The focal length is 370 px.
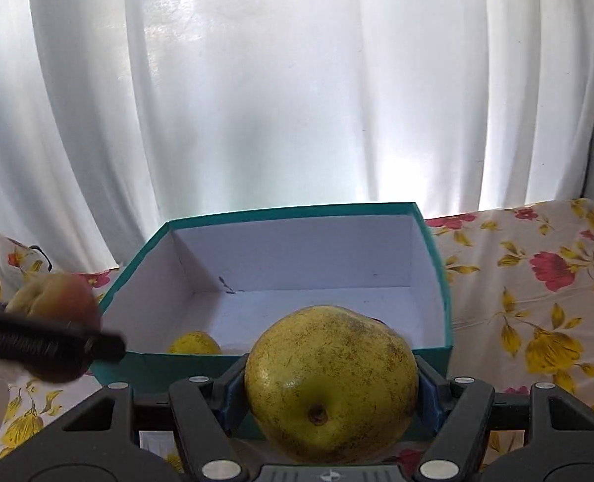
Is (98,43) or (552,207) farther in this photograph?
(552,207)

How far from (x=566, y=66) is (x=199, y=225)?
0.589m

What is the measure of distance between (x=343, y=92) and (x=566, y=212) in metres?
0.417

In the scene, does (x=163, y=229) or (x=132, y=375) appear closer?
(x=132, y=375)

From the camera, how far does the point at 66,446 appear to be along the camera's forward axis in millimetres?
54

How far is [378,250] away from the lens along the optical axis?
39.7cm

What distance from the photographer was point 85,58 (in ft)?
1.251

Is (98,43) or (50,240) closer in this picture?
(98,43)

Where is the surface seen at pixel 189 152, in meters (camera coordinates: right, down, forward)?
(-0.145, -0.120, 0.477)

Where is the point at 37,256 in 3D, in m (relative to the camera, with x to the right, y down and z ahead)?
(-0.433, 0.014, 0.503)

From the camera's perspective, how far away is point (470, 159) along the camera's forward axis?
49.6 centimetres

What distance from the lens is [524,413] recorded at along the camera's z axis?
0.071m

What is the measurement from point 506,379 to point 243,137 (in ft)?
1.376

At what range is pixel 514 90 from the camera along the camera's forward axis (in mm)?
427

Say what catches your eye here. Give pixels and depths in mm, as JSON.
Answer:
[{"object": "yellow-green apple", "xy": [331, 382], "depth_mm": 91}, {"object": "yellow fruit", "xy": [195, 342], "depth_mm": 306}]

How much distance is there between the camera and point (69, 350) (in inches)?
5.41

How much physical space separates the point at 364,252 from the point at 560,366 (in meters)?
0.242

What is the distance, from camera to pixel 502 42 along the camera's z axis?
390mm
